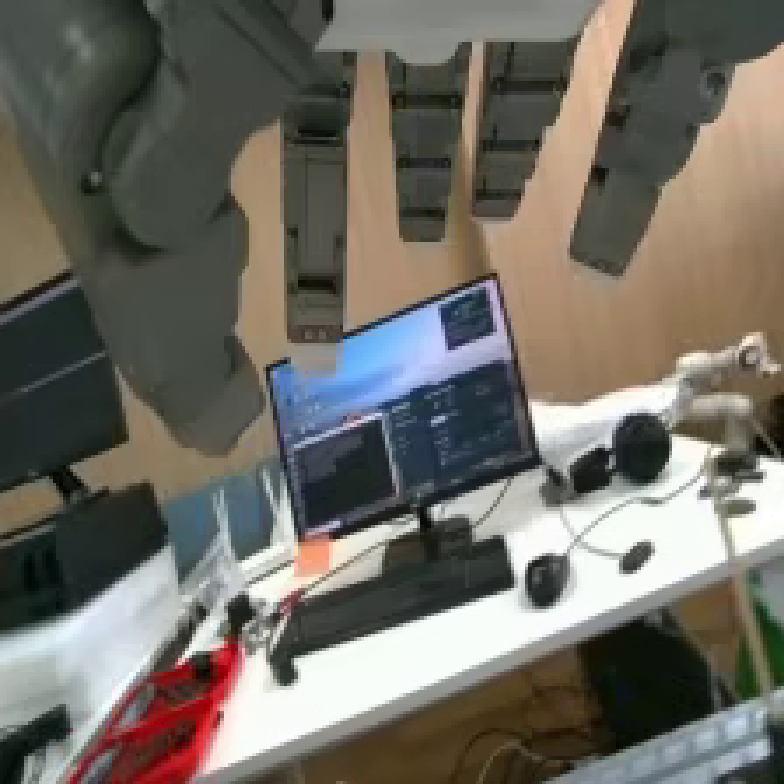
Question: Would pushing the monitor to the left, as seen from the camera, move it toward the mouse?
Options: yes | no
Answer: no

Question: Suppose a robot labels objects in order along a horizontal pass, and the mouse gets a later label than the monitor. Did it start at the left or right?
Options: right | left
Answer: left

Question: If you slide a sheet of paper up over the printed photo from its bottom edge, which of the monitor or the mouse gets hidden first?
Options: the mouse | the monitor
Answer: the mouse

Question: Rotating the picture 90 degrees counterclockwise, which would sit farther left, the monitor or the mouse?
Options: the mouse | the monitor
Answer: the monitor

